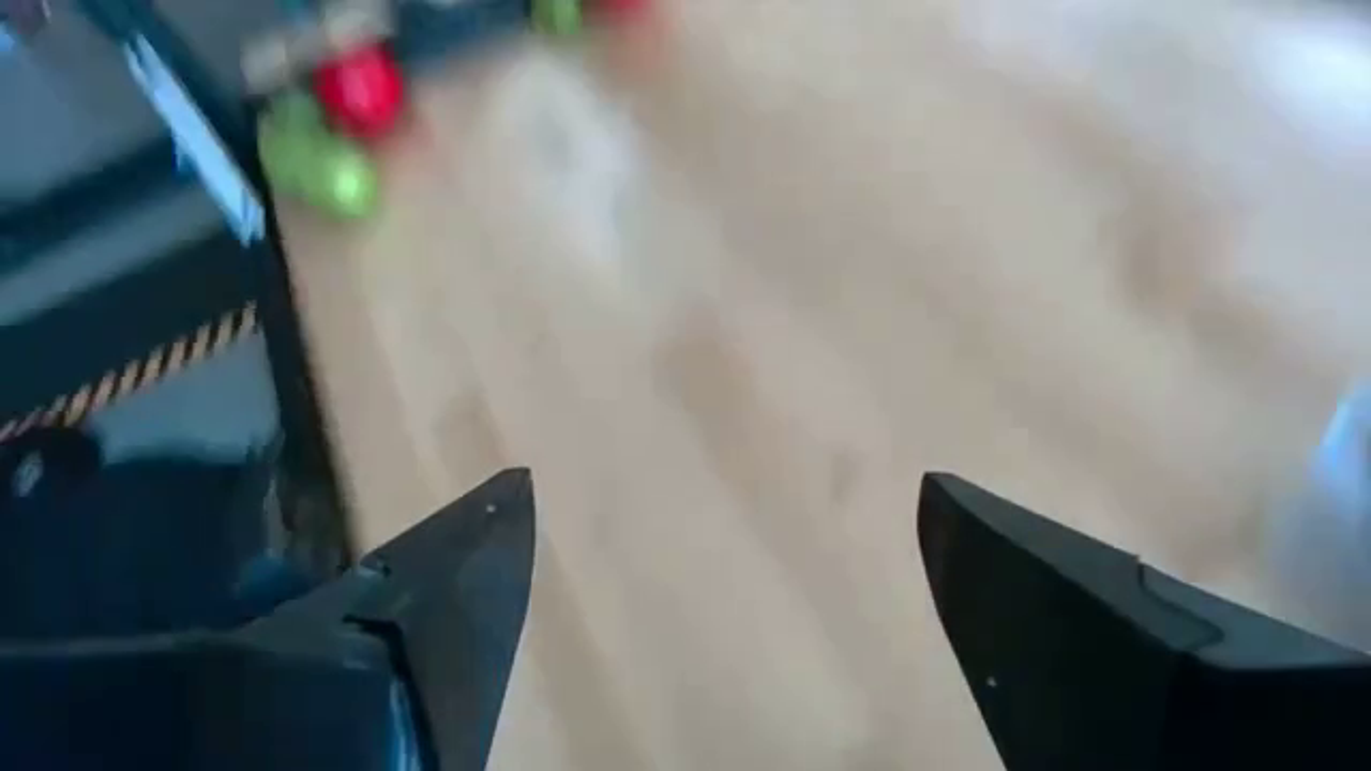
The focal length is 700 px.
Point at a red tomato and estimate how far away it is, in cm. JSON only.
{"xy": [358, 84], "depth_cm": 56.6}
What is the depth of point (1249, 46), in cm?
42.9
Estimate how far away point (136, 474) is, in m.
0.460
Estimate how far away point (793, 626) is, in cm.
31.3
